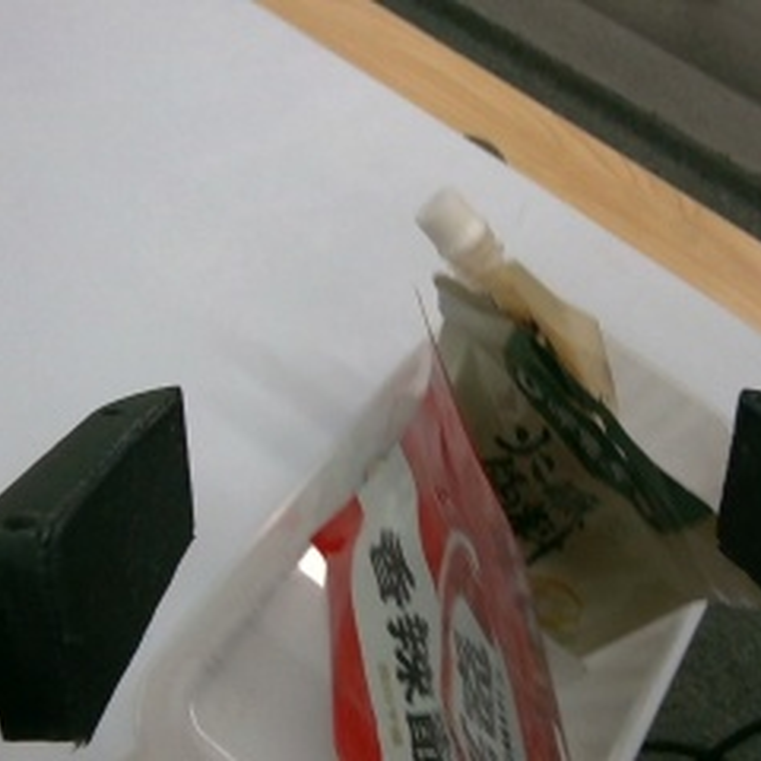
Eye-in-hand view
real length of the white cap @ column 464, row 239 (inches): 1.2
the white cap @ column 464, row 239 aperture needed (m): 0.017
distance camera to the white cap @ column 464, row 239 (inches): 8.7
